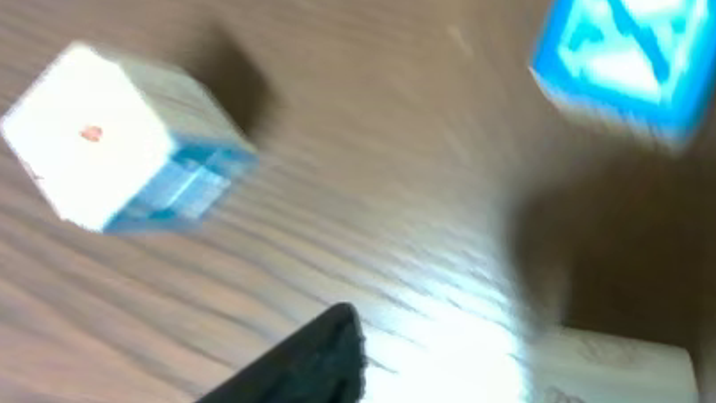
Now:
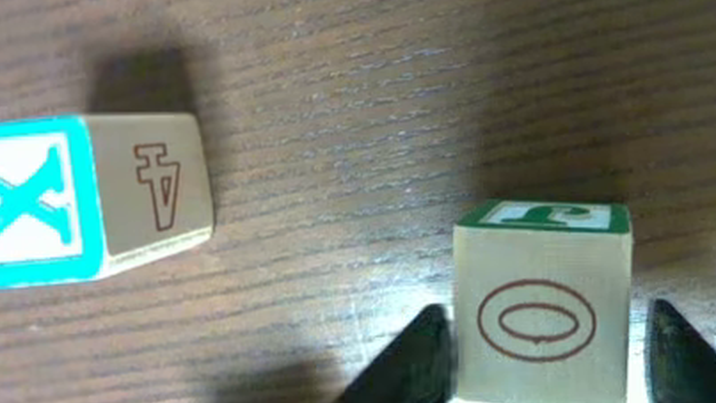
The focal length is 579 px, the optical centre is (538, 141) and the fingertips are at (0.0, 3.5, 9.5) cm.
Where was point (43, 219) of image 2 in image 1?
[649, 60]
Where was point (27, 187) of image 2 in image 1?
[647, 18]
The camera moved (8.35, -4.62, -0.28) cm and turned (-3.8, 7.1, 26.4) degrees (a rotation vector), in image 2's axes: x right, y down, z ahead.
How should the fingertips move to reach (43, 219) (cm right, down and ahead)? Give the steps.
In image 1: (649, 60)
Lens distortion: small
With the camera's turn undone = (649, 60) rotated by (3.8, -7.1, -26.4) degrees = (523, -2)
Parallax in x = 523 - 43 = 480 px
Pixels from centre = 523 - 538 = -15 px
Depth = (focal length * move right - pixels from centre * move ahead) / parallax = (579 * 8.35 - (-15) * (-0.28)) / 480 = (4834.65 - 4.2) / 480 = 4830.45 / 480 = 10.1 cm
Right of the camera ~ -8.8 cm
Down from the camera ~ 1.4 cm
From the fingertips = (right, down, depth) - fingertips = (-8.8, 1.4, 10.1) - (0.0, 3.5, 9.5) = (-8.8, -2.1, 0.6) cm
Would the fingertips close on that exact spot? no
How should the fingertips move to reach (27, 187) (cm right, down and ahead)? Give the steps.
In image 1: (647, 18)
Lens distortion: small
With the camera's turn undone = (647, 18) rotated by (3.8, -7.1, -26.4) degrees = (503, -40)
Parallax in x = 503 - 27 = 476 px
Pixels from centre = 503 - 538 = -35 px
Depth = (focal length * move right - pixels from centre * move ahead) / parallax = (579 * 8.35 - (-35) * (-0.28)) / 476 = (4834.65 - 9.8) / 476 = 4824.85 / 476 = 10.1 cm
Right of the camera = (x - centre x) * depth / focal length = (27 - 538) * 10.1 / 579 = -8.9 cm
Down from the camera = (y - centre y) * depth / focal length = (187 - 141) * 10.1 / 579 = 0.8 cm
From the fingertips = (right, down, depth) - fingertips = (-8.9, 0.8, 10.1) - (0.0, 3.5, 9.5) = (-8.9, -2.7, 0.6) cm
Would the fingertips close on that exact spot? no
